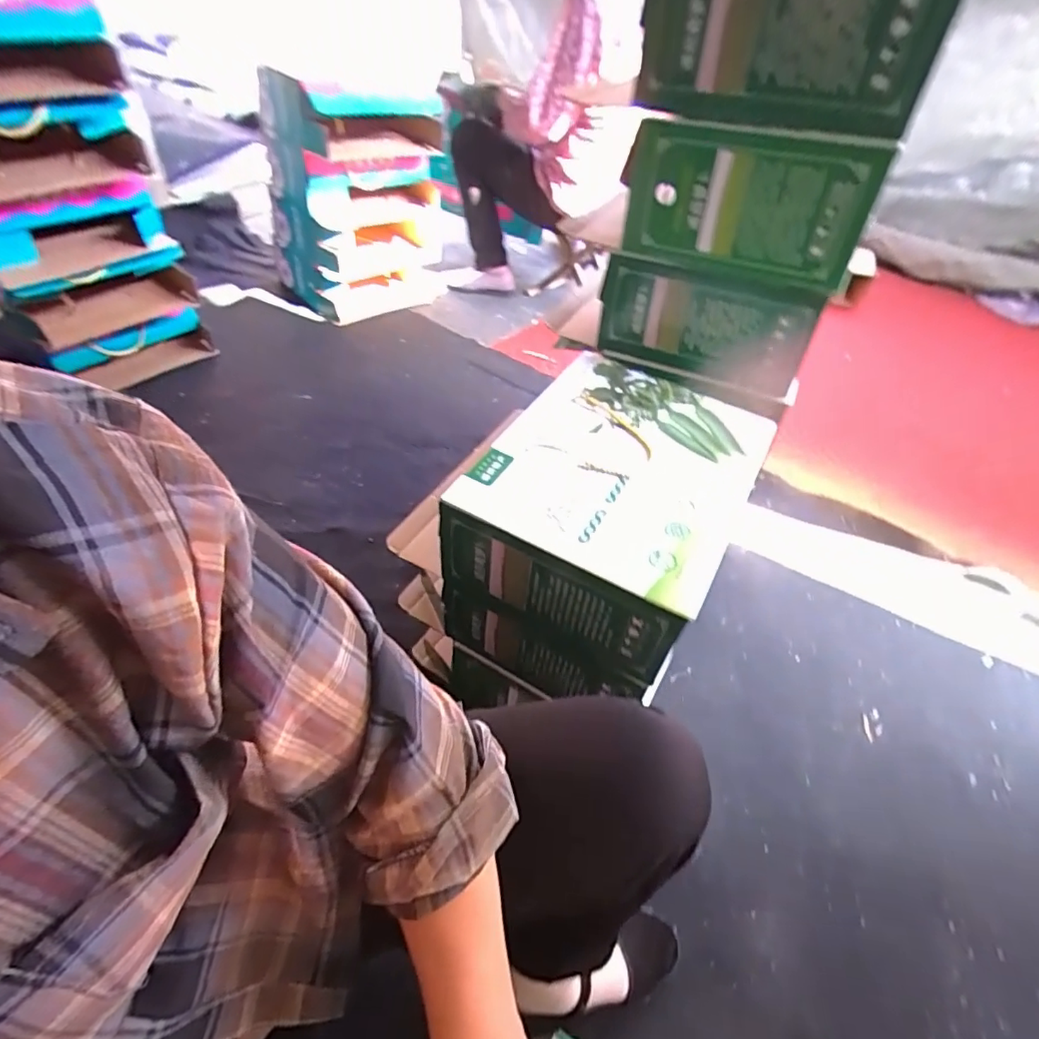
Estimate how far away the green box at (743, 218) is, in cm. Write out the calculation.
Opposite edges: (627, 176), (869, 217)
True span ≈ 27.4 cm
Span in the image = √((869 - 627)² + (217 - 176)²) = 245 px
Focal length ≈ 550 px
Depth = focal length × true span / span in the image = 550 × 27.4 / 245 = 61.5 cm
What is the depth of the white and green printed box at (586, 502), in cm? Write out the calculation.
Opposite edges: (639, 368), (512, 674)
True span ≈ 40.5 cm
Span in the image = √((639 - 512)² + (674 - 368)²) = 331 px
Depth = focal length × true span / span in the image = 550 × 40.5 / 331 = 67.3 cm
